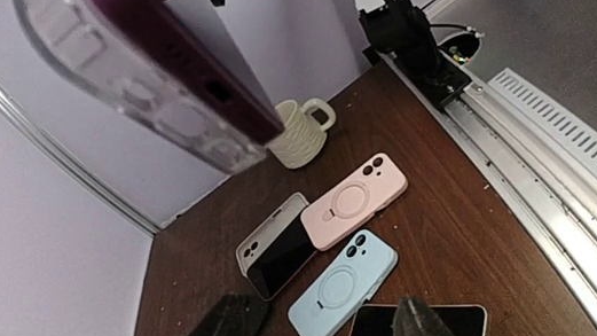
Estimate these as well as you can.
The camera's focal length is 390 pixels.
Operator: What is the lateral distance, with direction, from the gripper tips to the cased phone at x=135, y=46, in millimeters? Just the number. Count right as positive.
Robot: -27
